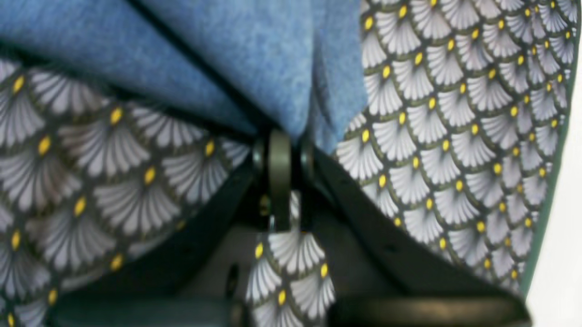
**Tell me the distance between the camera and the surface at (418,165). Measure in cm.**
15.6 cm

**Does the surface at (81,254) or the surface at (448,222) sit farther from the camera?**
The surface at (448,222)

**The surface at (554,256) is how far from the camera (cm)?**
19.7 cm

**Tell me the distance between the surface at (263,244) and the surface at (285,182). Measure in cm.**
5.2 cm

**How far back from the lens is the surface at (263,244) (cm)?**
12.9 cm

**does the camera sit more than 20 cm from the surface at (285,182)**
Nope

**is the camera less than 15 cm away from the surface at (133,61)**
Yep

